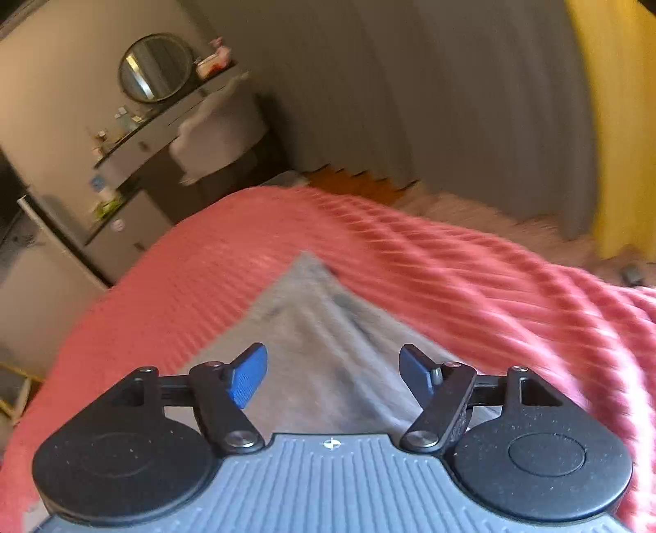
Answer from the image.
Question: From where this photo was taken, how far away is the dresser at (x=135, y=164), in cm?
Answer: I'd estimate 111.9 cm.

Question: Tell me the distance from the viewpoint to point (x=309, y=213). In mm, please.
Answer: Estimated at 391 mm.

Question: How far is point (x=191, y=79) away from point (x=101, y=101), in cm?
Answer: Roughly 54.0 cm.

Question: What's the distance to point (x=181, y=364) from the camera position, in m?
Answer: It's roughly 0.286 m from the lens.

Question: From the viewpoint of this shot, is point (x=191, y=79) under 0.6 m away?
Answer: No

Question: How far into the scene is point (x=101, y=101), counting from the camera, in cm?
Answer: It's 108.4 cm away.

